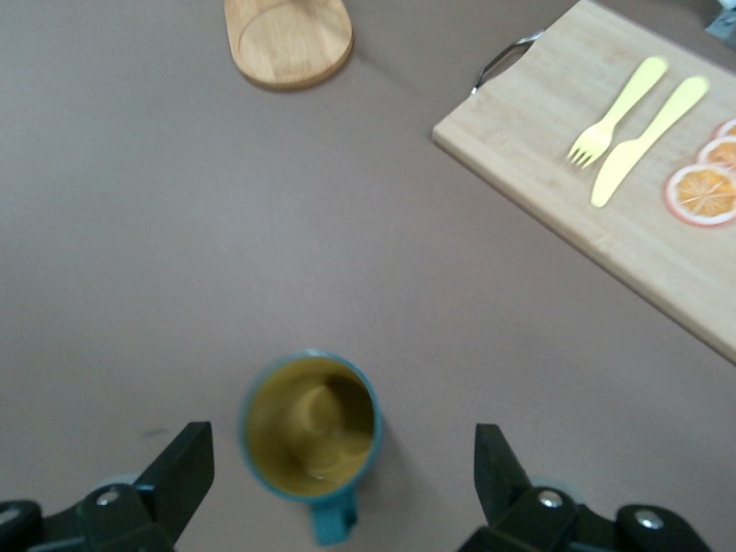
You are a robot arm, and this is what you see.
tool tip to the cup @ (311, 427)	19.2 centimetres.
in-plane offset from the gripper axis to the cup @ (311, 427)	Left 3.7 centimetres, down 6.7 centimetres.
